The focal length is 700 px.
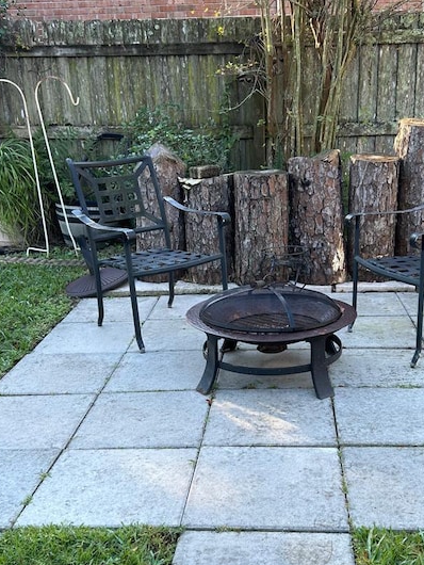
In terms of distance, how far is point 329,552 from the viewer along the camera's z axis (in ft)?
7.07

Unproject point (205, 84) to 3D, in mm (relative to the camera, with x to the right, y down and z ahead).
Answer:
(-56, -1795, 6564)

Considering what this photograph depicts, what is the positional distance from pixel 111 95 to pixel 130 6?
10.9ft

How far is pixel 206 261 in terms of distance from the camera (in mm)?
4185

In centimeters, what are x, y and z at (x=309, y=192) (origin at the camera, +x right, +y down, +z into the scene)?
(69, -63, 494)

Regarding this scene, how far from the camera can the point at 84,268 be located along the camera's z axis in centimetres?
588

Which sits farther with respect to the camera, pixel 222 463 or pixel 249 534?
pixel 222 463

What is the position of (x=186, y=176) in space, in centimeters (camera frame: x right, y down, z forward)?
(-18, -79, 538)

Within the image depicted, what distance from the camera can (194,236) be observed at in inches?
205

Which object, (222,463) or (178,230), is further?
(178,230)

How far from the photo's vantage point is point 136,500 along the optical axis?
252 cm

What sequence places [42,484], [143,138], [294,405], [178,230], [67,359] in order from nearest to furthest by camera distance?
[42,484] → [294,405] → [67,359] → [178,230] → [143,138]

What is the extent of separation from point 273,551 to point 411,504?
554 millimetres

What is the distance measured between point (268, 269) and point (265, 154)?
6.55ft

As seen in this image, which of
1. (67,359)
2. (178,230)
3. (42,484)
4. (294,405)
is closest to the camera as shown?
(42,484)

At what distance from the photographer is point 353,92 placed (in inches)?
250

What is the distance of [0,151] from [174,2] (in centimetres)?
397

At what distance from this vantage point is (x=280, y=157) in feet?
20.4

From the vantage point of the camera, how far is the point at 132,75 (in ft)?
21.8

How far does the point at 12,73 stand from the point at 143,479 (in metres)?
5.23

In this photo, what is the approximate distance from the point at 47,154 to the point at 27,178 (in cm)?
40

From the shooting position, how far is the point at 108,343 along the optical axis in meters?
4.18
